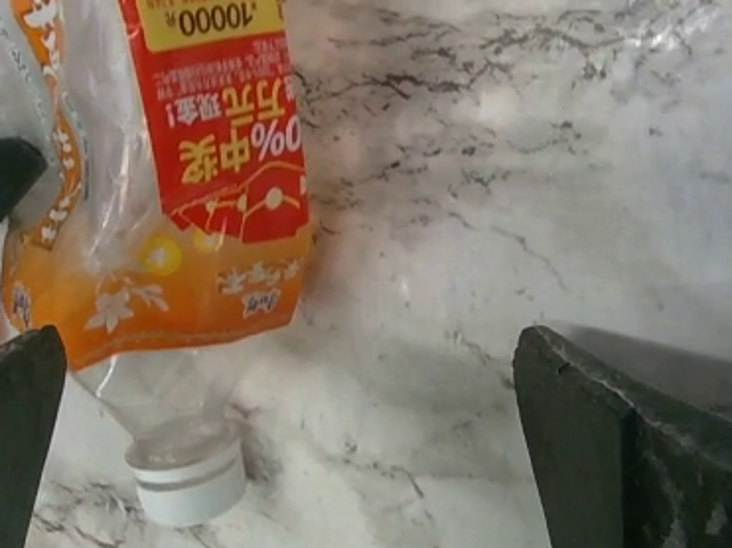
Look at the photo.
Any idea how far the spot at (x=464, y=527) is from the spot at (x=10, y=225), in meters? 0.137 m
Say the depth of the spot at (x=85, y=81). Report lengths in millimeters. 152 mm
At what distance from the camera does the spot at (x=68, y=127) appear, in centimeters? 16.4 cm
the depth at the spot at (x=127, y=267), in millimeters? 155 mm
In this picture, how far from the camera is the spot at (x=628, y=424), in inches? 3.9 in
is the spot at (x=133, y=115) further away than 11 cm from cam yes
